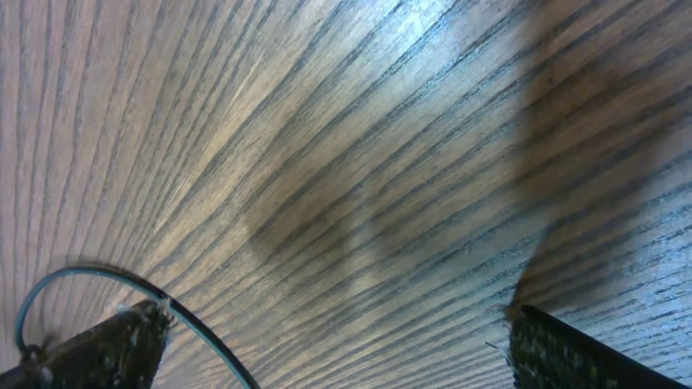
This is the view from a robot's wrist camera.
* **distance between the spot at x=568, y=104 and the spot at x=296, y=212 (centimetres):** 7.9
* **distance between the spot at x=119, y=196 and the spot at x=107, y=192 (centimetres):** 0.7
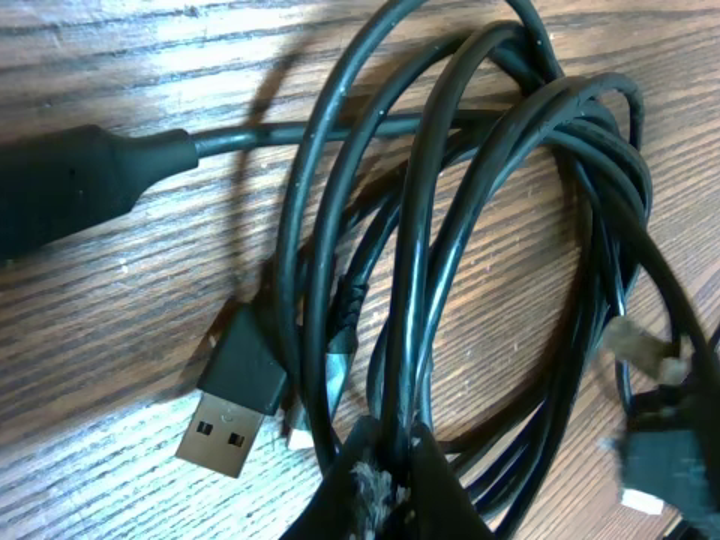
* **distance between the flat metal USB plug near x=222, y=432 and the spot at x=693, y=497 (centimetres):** 10.7
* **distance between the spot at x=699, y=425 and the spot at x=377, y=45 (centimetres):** 10.4
